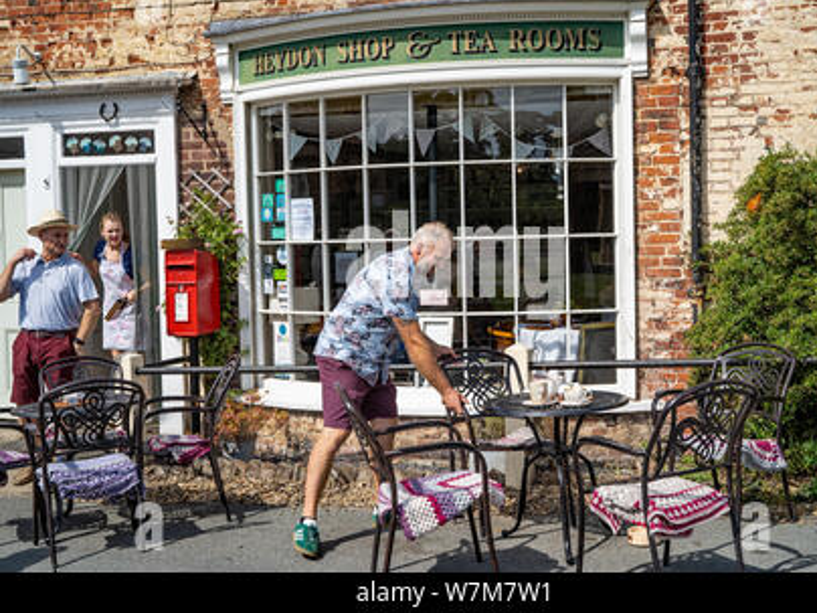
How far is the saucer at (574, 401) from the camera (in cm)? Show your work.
Edges: (559, 403), (592, 399)
True size ≈ 17.4 cm
Size in pixels = sqrt((592 - 559)^2 + (403 - 399)^2) = 33 px
Focal length ≈ 910 px
Depth = focal length * true size / size in pixels = 910 * 17.4 / 33 = 479.8 cm
